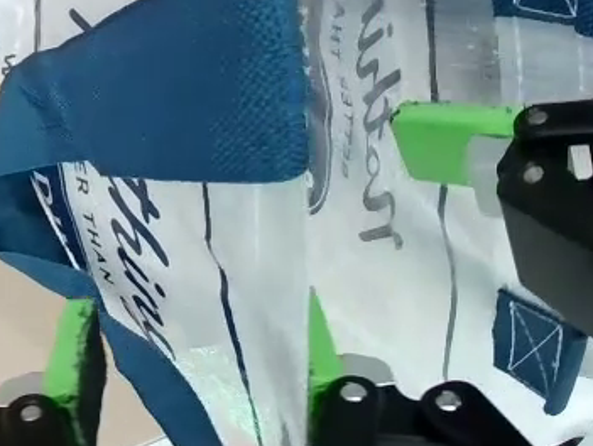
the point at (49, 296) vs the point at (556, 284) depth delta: 27.9 cm
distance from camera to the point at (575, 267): 10.6 cm
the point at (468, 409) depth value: 10.5 cm
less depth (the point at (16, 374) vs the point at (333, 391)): the point at (333, 391)
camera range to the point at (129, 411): 47.7 cm
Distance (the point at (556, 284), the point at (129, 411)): 43.2 cm
